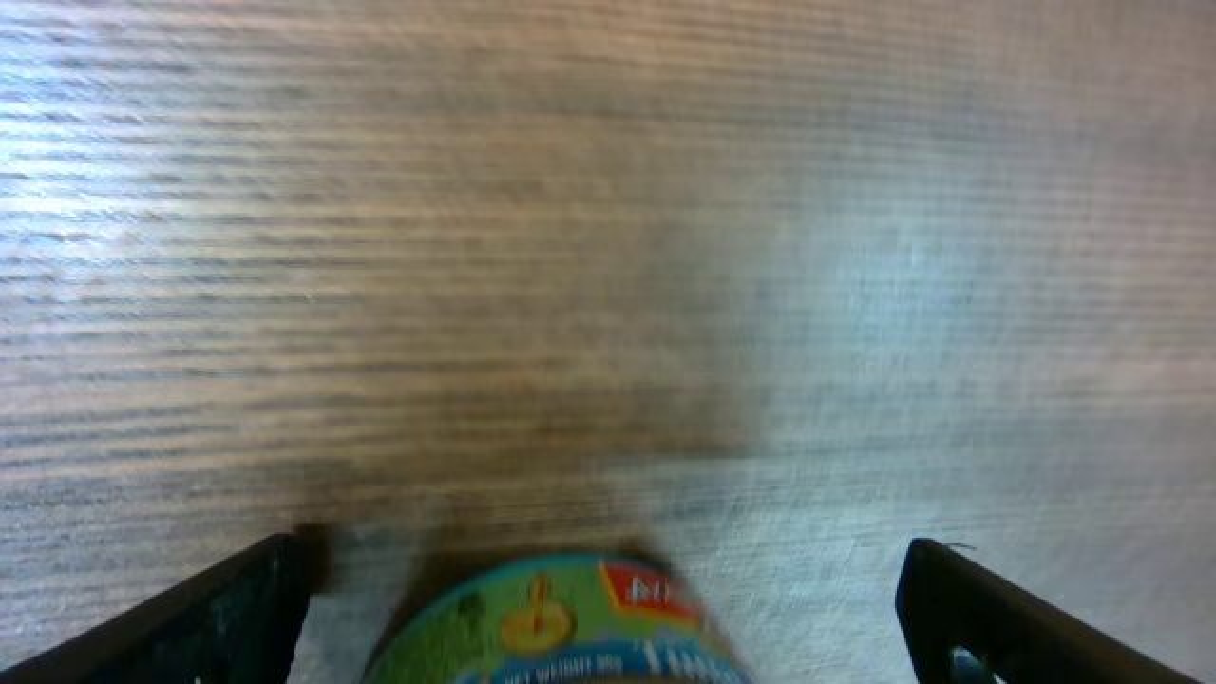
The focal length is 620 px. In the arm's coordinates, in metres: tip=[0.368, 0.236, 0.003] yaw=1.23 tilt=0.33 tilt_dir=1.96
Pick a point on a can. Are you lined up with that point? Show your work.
Can: pixel (555, 618)
Going straight down, the gripper lands at: (601, 566)
Offset right in the picture ≈ -0.008 m
Offset up in the picture ≈ -0.003 m
Picture right, in the arm's axes = (cos(yaw), sin(yaw)) = (cos(1.23), sin(1.23)) = (0.334, 0.942)
Picture up, in the arm's axes = (-sin(yaw), cos(yaw)) = (-0.942, 0.334)
Move = offset right × picture right + offset up × picture up = -0.008 × (0.334, 0.942) + (-0.003) × (-0.942, 0.334) = (0.000, -0.009) m
Goal = tip + move = (0.368, 0.236) + (0.000, -0.009) = (0.368, 0.227) m
Distance to move = √(0.000² + (-0.009)²) = 0.009 m
Lined up (within 0.02 m)? 0.009 < 0.02, so yes
